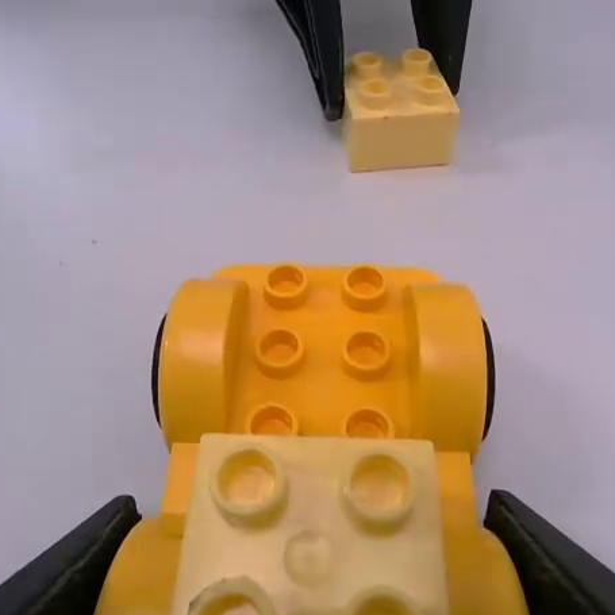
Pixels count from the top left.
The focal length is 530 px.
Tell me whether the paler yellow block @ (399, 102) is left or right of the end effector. right
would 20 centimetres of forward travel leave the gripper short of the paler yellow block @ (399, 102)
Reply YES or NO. NO
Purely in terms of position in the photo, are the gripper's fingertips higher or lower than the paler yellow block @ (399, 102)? lower
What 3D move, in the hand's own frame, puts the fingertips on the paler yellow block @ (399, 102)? right: 2.5 centimetres, then up: 6.5 centimetres, then forward: 10.0 centimetres
